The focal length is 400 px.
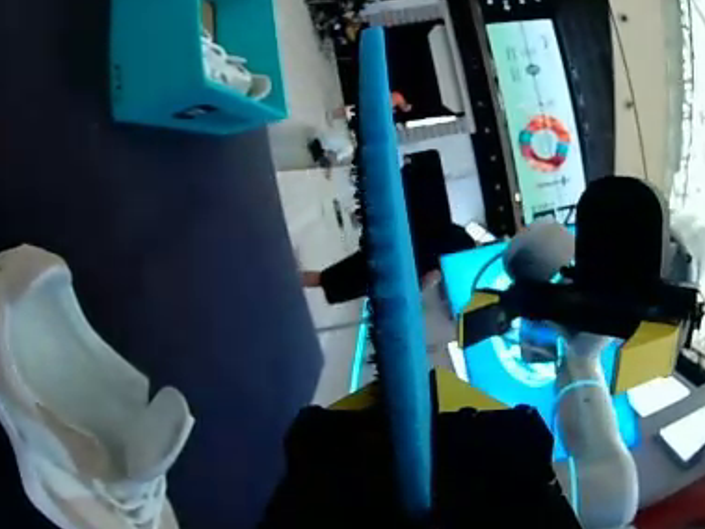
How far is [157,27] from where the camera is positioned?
1.164 feet

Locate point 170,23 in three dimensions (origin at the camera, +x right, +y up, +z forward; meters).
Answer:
(-0.222, 0.259, 0.352)

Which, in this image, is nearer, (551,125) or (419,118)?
(551,125)

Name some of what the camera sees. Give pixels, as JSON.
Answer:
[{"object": "insole", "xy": [391, 246]}, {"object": "shoe", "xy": [64, 397]}]

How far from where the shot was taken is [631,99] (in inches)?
190.02

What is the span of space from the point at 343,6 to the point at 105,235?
7.626 meters

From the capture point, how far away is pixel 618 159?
523.8 cm

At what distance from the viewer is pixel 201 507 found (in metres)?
0.406

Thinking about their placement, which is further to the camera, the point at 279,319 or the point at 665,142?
the point at 665,142

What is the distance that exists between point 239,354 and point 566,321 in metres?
0.544

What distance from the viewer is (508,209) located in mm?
7365

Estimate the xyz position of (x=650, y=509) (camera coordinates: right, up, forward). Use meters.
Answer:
(1.749, -1.669, 1.603)

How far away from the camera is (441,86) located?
23.262 ft

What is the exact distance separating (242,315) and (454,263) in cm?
113.0

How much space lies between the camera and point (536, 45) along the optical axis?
610.5 cm

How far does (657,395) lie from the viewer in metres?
2.485

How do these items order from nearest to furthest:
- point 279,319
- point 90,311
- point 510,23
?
point 90,311
point 279,319
point 510,23

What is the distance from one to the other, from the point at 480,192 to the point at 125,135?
25.330 ft
